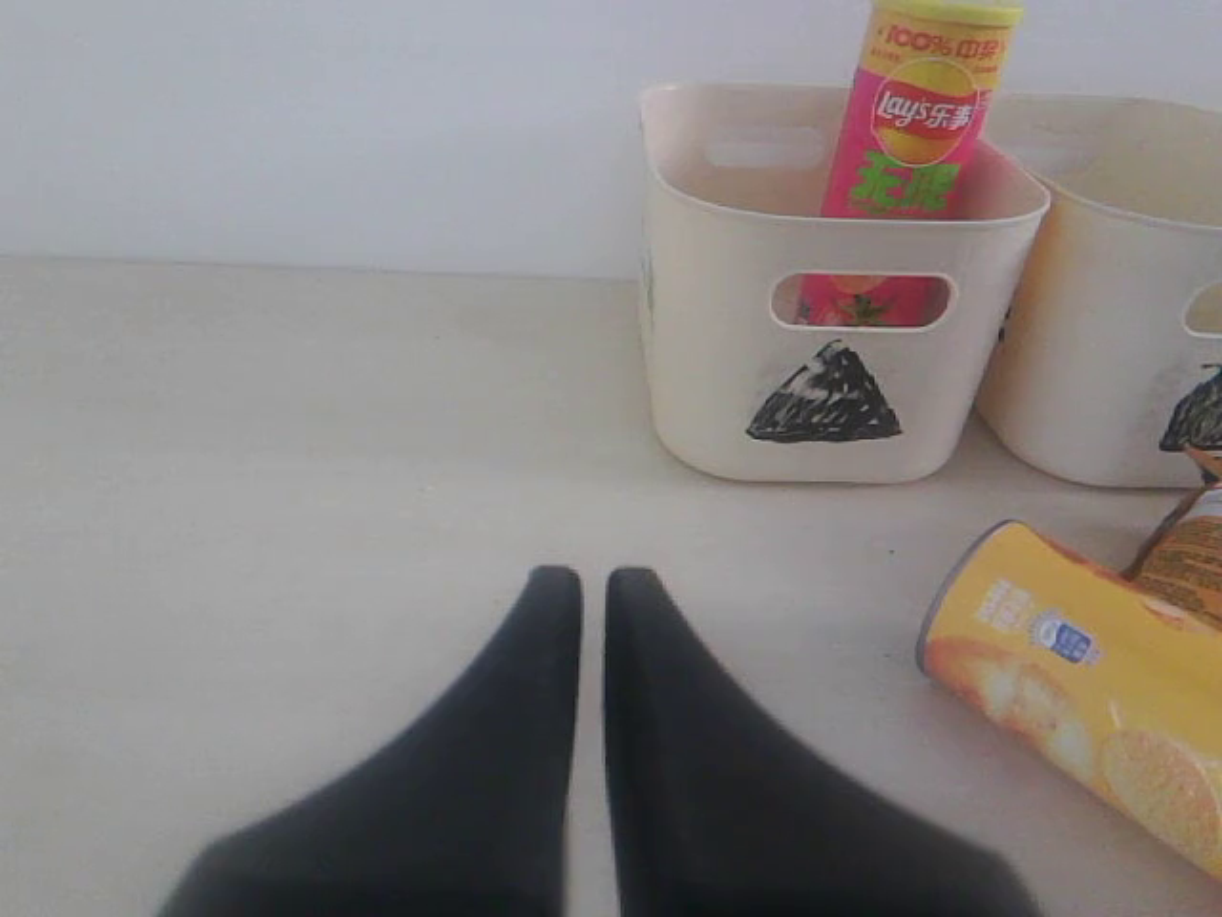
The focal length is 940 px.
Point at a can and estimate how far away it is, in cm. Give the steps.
Location: (1100, 673)
Edges: (1058, 766), (1170, 604)
Size in the image = √((1170 − 1058)² + (766 − 604)²) = 197 px
True size ≈ 6.3 cm
Depth = focal length × true size / size in the image = 940 × 6.3 / 197 = 30.1 cm
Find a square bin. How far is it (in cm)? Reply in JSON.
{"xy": [1104, 373], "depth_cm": 43.4}
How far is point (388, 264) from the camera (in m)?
0.65
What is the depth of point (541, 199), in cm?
62.5
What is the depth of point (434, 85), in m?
0.58
